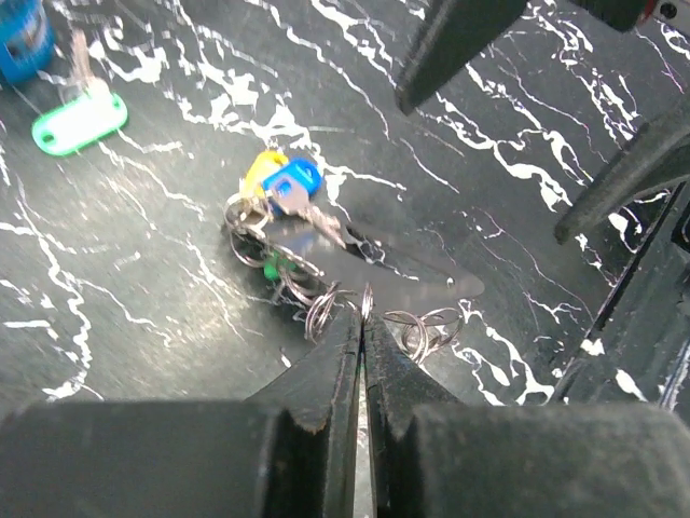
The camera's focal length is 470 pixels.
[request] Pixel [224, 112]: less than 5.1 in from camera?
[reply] Nope.
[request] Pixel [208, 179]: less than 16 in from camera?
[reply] Yep.
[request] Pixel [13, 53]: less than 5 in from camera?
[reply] Nope.
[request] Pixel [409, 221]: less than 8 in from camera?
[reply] Nope.
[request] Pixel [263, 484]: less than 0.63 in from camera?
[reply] Nope.
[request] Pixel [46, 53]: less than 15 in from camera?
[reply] Yep.
